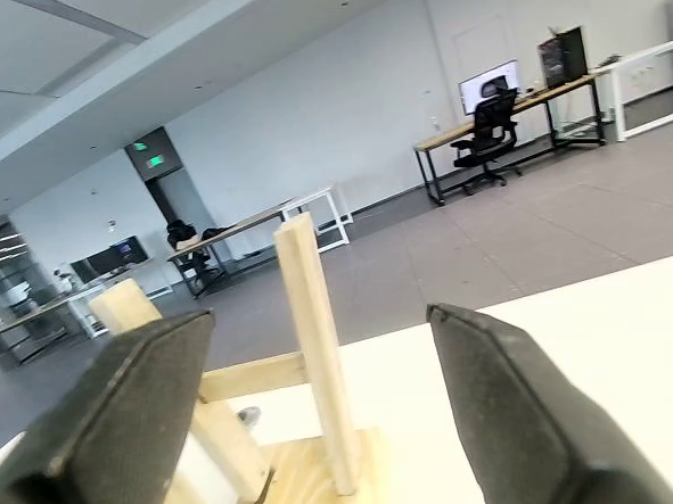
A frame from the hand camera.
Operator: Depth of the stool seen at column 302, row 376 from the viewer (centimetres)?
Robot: ~24.0 cm
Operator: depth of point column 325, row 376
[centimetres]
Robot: ~22.7 cm
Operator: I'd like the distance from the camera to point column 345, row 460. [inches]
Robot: ~9.6 in
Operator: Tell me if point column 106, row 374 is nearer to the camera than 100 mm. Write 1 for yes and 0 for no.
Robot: 1
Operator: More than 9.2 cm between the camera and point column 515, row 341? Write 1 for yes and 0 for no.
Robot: 0
